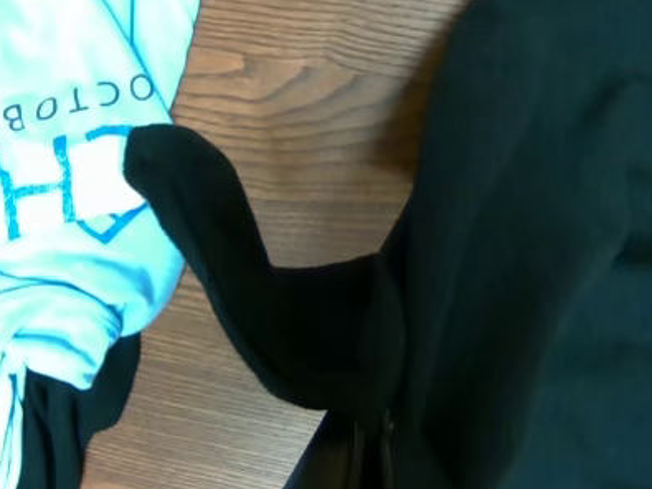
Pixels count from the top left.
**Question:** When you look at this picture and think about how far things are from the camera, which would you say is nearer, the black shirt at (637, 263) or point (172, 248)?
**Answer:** The black shirt at (637, 263).

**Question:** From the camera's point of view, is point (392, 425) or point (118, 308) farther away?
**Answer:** Point (118, 308).

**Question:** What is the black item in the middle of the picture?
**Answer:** A black sock

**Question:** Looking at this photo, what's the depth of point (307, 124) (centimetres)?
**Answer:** About 31.5 cm.

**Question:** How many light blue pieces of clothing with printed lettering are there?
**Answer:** One

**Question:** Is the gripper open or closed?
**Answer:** Closed

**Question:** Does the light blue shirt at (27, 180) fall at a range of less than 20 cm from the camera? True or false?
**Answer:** False.

